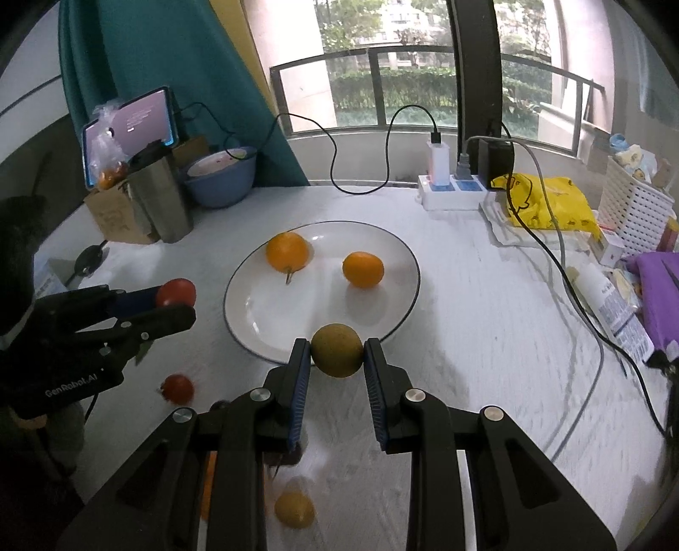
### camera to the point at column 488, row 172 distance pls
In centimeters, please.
28.7 centimeters

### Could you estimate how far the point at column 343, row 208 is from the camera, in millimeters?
369 millimeters

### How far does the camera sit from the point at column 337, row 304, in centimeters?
23.2 centimeters

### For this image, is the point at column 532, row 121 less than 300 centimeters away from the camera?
yes

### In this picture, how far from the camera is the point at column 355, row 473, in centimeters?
13.1 centimeters

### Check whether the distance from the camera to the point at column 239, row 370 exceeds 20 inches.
no

